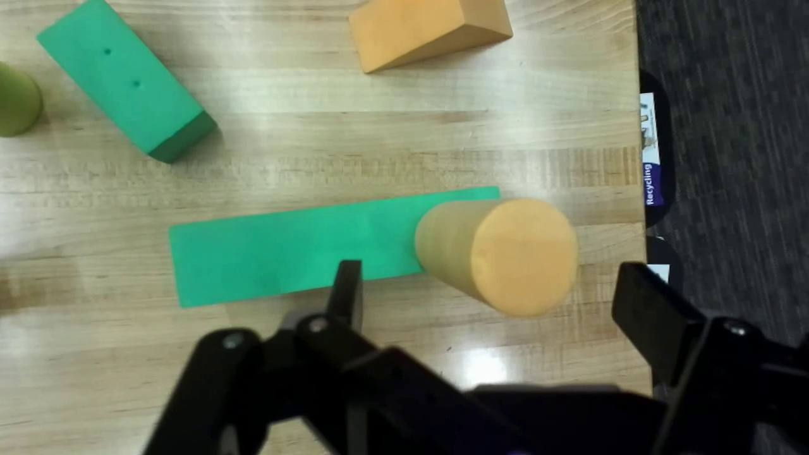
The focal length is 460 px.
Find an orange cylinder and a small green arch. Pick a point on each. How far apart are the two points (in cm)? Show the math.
Orange cylinder: pixel (525, 256), depth ≈ 14.3 cm
Small green arch: pixel (126, 83), depth ≈ 23.0 cm
Gap across the image ≈ 19.3 cm
Depth gap = 23.0 − 14.3 = 8.7 cm
Straight-line distance = √(gap across the image² + depth gap²) = √(19.3² + 8.7²) = 21.2 cm
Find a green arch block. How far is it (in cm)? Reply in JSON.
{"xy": [284, 250], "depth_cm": 20.6}
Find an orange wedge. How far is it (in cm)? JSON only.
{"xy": [435, 31], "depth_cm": 25.4}
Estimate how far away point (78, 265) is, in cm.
26.1
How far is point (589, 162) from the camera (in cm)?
31.7
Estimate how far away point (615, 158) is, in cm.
32.0
